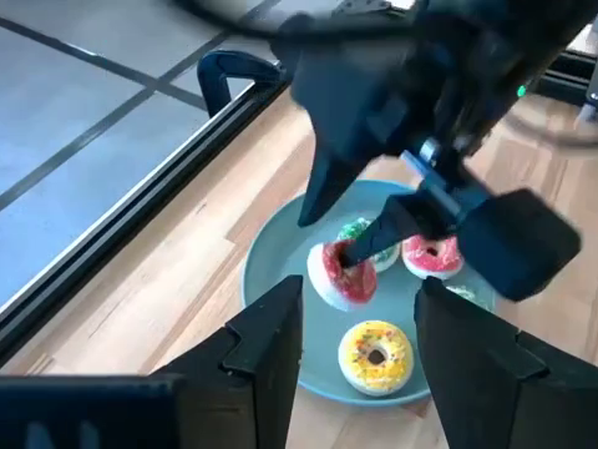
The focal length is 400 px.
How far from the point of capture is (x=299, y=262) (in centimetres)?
33.4

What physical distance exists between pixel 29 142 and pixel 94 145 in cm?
33.8

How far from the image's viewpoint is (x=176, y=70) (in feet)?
7.536

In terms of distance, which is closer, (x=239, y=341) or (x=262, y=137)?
(x=239, y=341)

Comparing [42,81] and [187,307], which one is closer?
[187,307]

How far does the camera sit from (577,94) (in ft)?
1.377

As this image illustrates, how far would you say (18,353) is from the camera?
0.312 meters

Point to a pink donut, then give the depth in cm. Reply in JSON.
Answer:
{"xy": [434, 260], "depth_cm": 30.2}

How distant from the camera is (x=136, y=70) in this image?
7.636 ft

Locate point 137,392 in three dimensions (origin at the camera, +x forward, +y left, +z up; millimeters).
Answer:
(35, 14, -14)

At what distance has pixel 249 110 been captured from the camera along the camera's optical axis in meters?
0.451

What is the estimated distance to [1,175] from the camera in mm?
1896

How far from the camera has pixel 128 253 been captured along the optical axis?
0.358 metres

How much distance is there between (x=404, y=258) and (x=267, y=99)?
258mm

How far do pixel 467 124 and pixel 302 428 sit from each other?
0.210 meters

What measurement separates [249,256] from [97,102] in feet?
7.241

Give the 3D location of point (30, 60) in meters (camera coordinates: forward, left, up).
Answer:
(2.490, 1.579, 0.967)

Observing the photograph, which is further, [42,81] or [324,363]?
[42,81]
